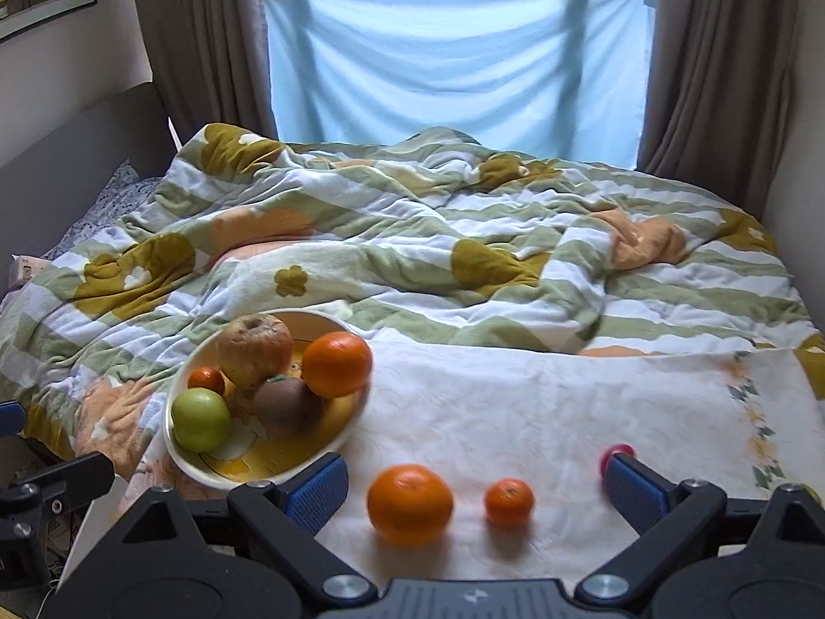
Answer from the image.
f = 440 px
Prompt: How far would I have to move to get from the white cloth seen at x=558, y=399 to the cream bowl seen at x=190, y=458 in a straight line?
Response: 0.316 m

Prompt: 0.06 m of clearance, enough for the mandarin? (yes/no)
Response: yes

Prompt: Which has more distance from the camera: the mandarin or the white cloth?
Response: the white cloth

